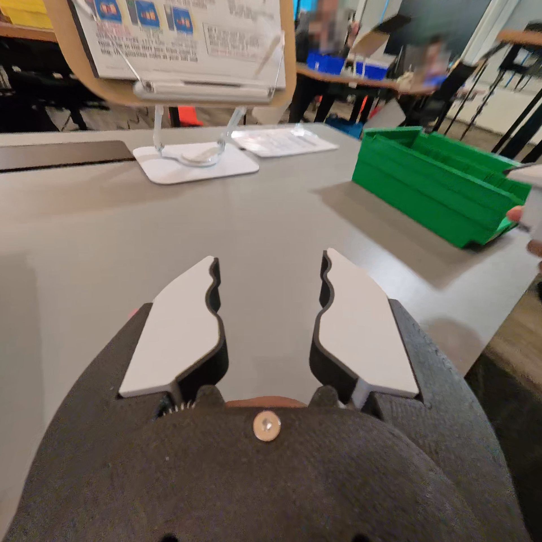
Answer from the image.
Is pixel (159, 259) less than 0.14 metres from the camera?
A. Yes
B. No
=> B
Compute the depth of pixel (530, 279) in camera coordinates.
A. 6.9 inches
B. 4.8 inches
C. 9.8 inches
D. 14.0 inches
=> D
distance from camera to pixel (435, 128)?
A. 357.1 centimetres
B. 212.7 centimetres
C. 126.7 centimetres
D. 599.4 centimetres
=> A
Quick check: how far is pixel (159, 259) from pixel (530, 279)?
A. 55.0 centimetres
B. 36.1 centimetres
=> A
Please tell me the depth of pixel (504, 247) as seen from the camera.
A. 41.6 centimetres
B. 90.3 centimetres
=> A
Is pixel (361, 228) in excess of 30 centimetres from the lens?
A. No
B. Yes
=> B
